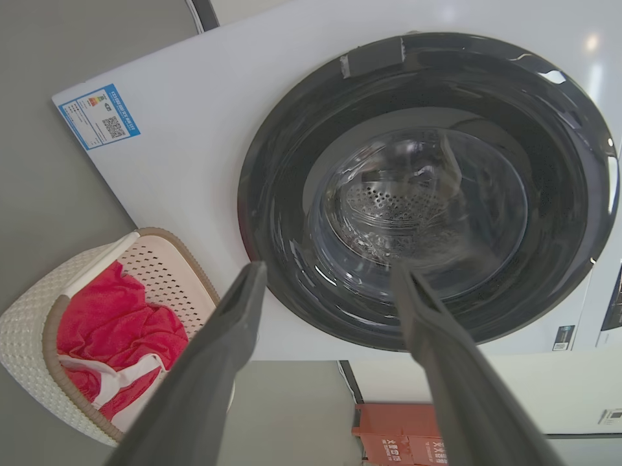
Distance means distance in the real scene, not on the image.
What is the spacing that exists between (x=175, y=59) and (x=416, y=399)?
209.3cm

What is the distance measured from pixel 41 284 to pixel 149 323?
0.587ft

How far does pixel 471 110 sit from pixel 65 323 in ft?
2.006

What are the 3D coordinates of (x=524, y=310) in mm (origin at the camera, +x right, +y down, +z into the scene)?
(341, 125, 482)

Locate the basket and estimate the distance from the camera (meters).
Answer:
(23,316), 0.366 meters

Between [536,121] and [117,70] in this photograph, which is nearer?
[536,121]

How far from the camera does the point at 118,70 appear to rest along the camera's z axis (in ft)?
1.552

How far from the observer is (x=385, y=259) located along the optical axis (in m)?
0.565

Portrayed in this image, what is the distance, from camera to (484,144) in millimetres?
393

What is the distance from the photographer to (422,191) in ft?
1.590

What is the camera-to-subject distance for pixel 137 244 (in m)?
0.531

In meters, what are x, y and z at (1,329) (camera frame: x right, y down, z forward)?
(-0.364, 0.113, 0.382)

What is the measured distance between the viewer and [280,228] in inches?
20.02

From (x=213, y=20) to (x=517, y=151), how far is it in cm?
101.8

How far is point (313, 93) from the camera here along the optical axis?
15.41 inches

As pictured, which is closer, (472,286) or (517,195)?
(517,195)

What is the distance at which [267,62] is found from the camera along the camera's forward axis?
0.415 m
